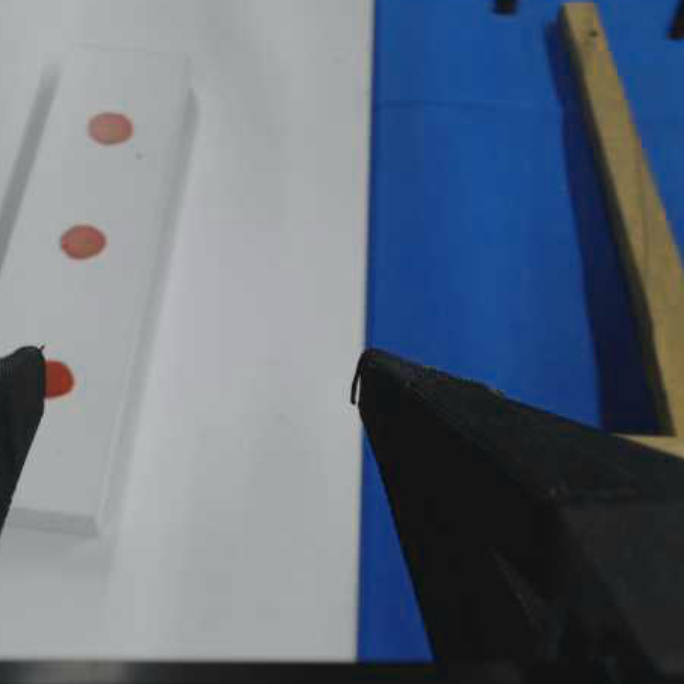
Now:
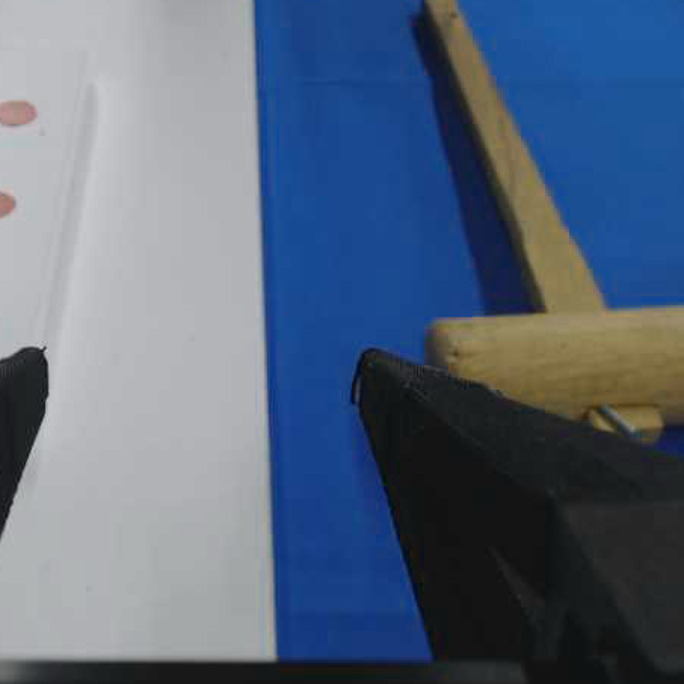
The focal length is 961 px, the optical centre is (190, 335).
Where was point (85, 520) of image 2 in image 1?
[161, 615]
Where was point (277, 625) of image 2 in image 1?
out of view
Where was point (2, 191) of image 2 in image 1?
[92, 224]
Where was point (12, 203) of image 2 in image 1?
[102, 240]
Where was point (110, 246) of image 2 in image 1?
[202, 290]
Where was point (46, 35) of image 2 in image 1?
[144, 21]
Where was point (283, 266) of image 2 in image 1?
[385, 329]
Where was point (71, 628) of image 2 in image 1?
out of view
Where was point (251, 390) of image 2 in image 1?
[342, 478]
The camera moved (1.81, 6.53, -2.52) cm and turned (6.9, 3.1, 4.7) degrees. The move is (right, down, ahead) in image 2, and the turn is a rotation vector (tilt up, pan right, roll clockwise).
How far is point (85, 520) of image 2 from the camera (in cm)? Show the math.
Match in image 1: (161, 615)
Lens distortion: small
Corrected for the turn = (161, 615) rotated by (-6.9, -3.1, -4.7) degrees = (135, 750)
Shift in y = 750 − 520 = 230 px
Pixels from centre = 750 − 335 = 415 px
Depth = (focal length × move down − pixels from centre × move ahead) / shift = (961 × 6.53 − 415 × (-2.52)) / 230 = (6275.33 − (-1045.8)) / 230 = 7321.13 / 230 = 31.8 cm
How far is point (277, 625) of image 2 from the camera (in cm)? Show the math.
Match in image 1: out of view, so can't triangulate
Depth ≈ 29.5 cm
